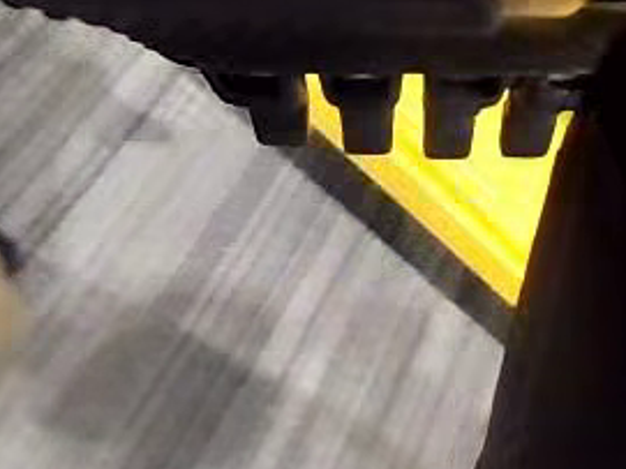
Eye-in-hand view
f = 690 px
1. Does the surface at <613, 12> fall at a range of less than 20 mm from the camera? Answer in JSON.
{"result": false}
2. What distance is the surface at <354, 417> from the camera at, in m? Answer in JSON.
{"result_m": 0.759}
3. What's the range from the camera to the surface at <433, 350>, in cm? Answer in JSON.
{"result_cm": 81.7}
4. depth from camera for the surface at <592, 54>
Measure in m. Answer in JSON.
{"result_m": 0.068}
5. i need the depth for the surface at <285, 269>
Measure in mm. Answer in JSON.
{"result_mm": 728}
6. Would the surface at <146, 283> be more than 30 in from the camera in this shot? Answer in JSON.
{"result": false}
